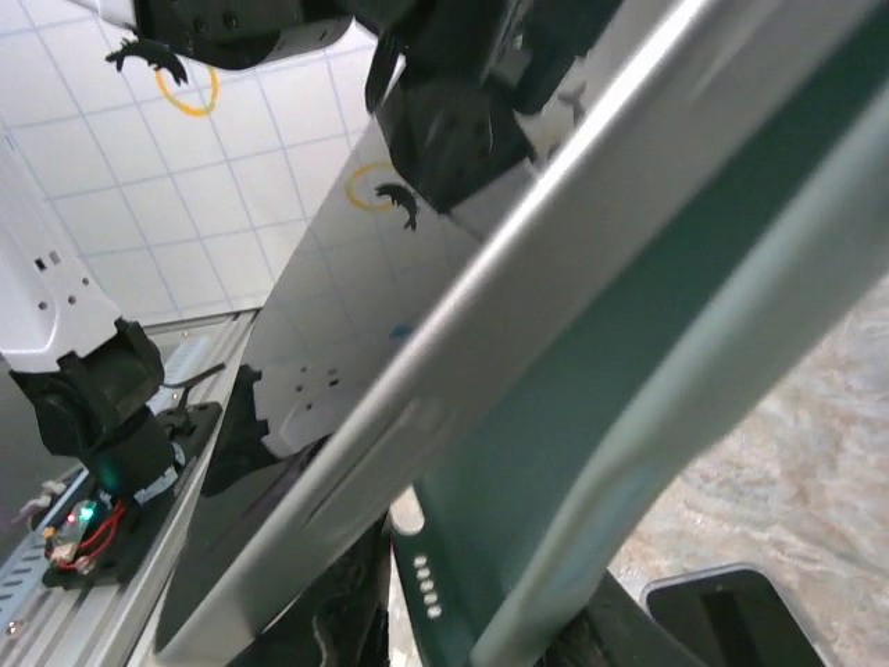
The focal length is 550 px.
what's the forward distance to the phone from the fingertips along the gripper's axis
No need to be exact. 122 mm
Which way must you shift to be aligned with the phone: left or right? right
